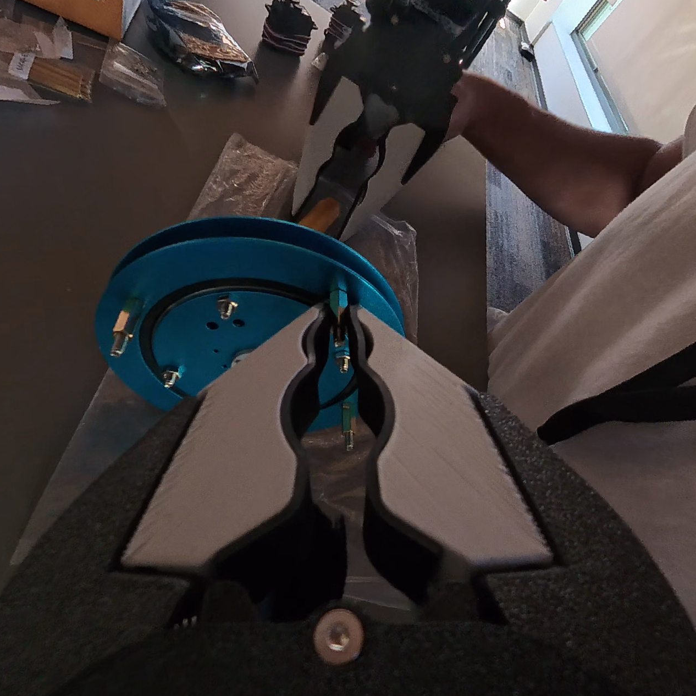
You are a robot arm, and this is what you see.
**Which is closest to the camera between the point at (173,220) and the round blue metal disc seen at (217,325)?**
the round blue metal disc seen at (217,325)

**Which is closest to the camera between the point at (180,209) and the point at (197,589)?**
the point at (197,589)

**Which is closest to the camera between the point at (60,265) and the point at (419,575)?**
the point at (419,575)

